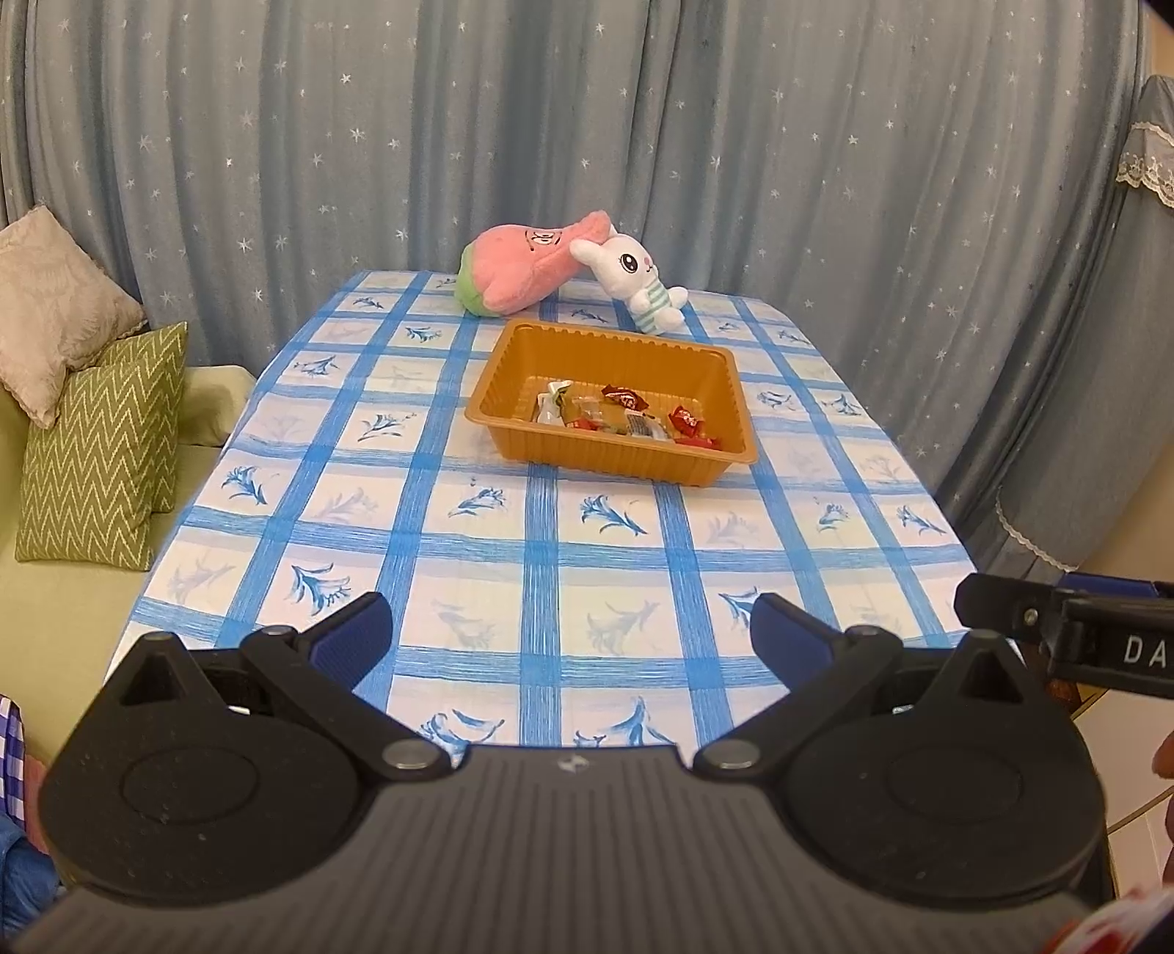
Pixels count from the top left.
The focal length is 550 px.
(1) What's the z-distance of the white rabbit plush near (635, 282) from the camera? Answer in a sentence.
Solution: The white rabbit plush near (635, 282) has a depth from the camera of 74.3 centimetres.
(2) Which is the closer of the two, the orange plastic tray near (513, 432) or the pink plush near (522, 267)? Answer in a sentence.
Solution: Of the two, the orange plastic tray near (513, 432) and the pink plush near (522, 267), the one nearest the camera is the orange plastic tray.
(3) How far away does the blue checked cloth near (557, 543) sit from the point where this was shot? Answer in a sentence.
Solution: In camera coordinates, the blue checked cloth near (557, 543) has a depth of 46.6 centimetres.
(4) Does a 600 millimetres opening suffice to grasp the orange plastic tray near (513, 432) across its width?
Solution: yes
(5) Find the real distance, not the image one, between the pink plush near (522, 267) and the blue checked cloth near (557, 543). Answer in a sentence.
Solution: Going straight from the pink plush near (522, 267) to the blue checked cloth near (557, 543) covers 44.2 centimetres.
